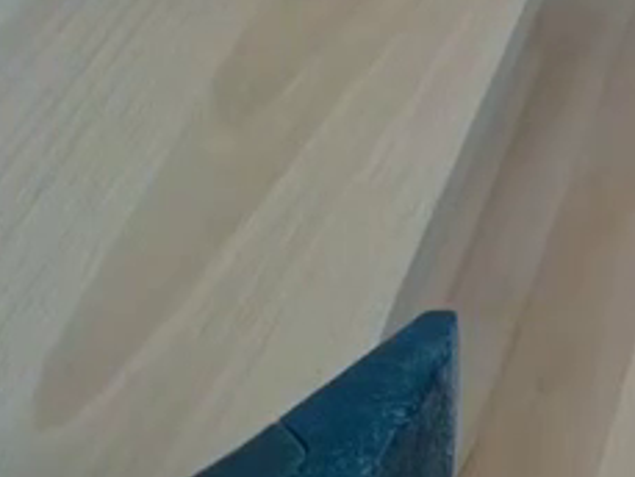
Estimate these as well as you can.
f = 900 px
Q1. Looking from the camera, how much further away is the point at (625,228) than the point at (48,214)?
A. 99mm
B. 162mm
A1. A. 99mm

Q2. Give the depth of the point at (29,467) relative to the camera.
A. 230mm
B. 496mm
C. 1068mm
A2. A. 230mm

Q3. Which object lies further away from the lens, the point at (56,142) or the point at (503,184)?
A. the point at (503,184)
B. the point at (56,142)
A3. A. the point at (503,184)

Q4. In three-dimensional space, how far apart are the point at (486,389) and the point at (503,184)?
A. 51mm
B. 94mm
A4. B. 94mm

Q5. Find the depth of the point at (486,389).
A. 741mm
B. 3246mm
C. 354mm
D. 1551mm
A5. C. 354mm

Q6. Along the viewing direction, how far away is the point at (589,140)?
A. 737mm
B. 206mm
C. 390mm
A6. C. 390mm

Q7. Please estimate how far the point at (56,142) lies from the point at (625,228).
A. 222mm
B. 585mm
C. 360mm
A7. A. 222mm

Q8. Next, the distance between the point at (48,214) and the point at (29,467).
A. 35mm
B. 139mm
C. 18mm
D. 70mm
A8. D. 70mm

